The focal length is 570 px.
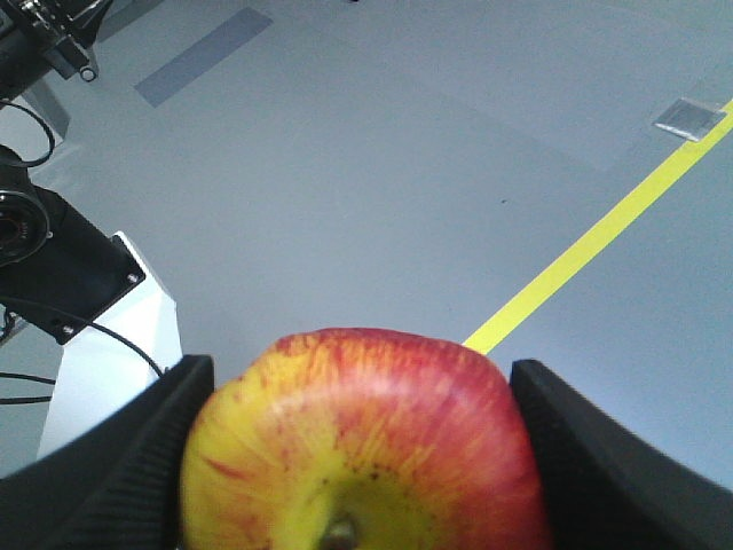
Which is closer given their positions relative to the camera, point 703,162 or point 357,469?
point 357,469

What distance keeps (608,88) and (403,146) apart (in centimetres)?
58.2

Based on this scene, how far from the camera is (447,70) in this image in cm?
184.0

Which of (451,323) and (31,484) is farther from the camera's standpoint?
(451,323)

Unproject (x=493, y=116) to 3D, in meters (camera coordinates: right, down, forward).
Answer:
(0.368, -0.401, 1.638)

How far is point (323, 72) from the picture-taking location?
2.06 meters

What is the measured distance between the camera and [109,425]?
0.287 feet

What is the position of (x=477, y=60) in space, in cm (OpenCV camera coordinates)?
(35.7, -62.6, 182.1)

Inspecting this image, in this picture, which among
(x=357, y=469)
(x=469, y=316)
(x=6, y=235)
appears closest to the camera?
(x=357, y=469)

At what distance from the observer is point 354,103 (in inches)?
74.51

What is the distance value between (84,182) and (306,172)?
3.143 ft

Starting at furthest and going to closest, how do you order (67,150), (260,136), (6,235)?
(67,150) → (260,136) → (6,235)

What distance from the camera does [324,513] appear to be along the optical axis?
0.09 metres

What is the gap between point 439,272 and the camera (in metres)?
1.38

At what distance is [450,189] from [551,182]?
25.8 cm

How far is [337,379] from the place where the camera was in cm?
9.4

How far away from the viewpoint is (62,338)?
48.1 cm

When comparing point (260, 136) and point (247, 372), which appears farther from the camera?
point (260, 136)

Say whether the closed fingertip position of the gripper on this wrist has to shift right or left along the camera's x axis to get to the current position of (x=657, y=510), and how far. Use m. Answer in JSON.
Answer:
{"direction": "right", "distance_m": 0.034}

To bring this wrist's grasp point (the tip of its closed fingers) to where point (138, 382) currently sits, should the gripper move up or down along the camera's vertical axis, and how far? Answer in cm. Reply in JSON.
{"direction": "down", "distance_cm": 7.5}

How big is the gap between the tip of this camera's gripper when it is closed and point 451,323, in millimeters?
1183

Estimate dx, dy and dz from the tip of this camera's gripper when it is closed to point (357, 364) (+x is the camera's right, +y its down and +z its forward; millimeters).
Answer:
(-1, -11, -24)

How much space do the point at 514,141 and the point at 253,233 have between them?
0.79 metres

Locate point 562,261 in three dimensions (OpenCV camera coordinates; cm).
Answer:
(44.7, 1.6, 128.4)

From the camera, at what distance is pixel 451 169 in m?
1.57

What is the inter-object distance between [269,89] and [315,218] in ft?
2.42

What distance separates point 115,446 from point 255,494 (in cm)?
2.5
